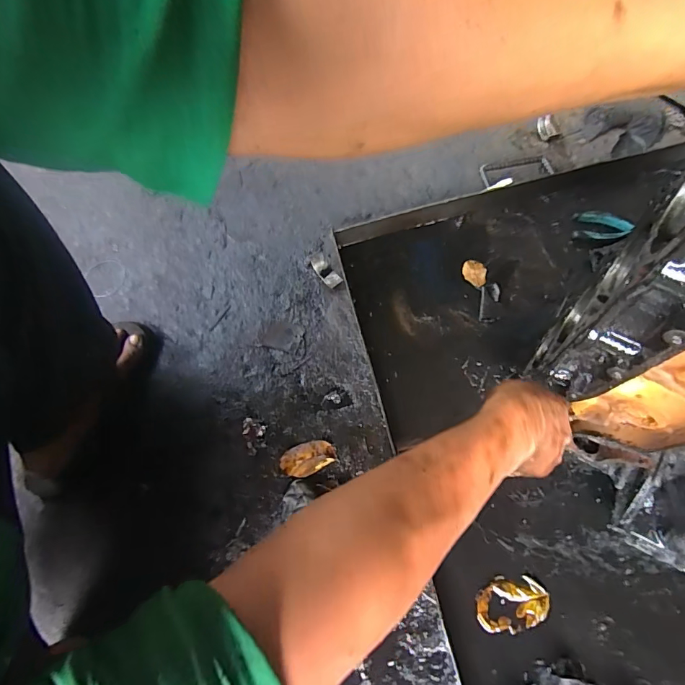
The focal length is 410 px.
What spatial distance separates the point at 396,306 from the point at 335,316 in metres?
0.10

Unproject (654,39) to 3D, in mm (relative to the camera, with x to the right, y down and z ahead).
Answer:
(121, -117, 160)

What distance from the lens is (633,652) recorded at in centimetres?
49.4

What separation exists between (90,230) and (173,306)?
0.28 metres

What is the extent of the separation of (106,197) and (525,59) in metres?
0.87

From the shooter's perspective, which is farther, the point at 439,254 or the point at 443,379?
the point at 439,254

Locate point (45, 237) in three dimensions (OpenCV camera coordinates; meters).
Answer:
(-0.329, -0.116, 0.457)

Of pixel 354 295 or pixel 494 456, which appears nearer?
pixel 494 456

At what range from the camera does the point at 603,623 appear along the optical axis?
0.51 m

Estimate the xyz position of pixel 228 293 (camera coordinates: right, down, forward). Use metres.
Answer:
(-0.205, -0.088, 0.742)

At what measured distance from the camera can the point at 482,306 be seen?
2.241 ft

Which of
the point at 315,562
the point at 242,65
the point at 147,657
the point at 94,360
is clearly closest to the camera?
the point at 242,65

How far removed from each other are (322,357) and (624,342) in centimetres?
42.6

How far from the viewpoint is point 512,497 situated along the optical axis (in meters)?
0.86

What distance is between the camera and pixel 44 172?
0.81 m

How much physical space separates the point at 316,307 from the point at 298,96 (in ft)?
1.86

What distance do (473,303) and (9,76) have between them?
0.65 metres

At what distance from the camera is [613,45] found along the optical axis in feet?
0.51

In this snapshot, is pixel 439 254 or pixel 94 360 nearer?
pixel 94 360

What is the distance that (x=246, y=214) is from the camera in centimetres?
79.8

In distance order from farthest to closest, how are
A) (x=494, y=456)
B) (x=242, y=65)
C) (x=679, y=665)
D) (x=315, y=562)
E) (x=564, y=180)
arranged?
(x=564, y=180) → (x=679, y=665) → (x=494, y=456) → (x=315, y=562) → (x=242, y=65)

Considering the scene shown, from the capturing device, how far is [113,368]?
2.182 ft

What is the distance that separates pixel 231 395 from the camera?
26.17 inches
